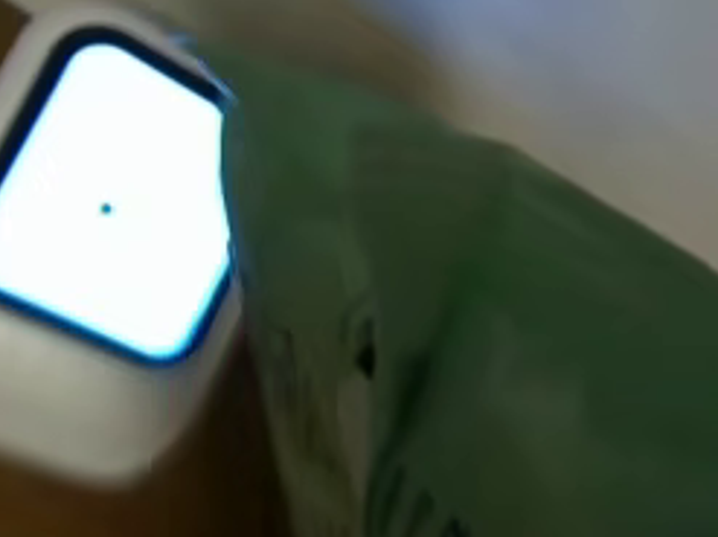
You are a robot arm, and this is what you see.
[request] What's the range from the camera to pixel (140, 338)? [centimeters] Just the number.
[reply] 29.1
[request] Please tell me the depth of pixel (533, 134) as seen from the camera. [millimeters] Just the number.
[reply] 332
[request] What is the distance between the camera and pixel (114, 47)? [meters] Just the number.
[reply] 0.282
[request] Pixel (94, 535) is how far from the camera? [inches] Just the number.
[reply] 13.2
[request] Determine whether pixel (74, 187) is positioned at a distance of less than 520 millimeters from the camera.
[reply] Yes.
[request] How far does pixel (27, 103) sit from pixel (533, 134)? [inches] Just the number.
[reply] 6.3
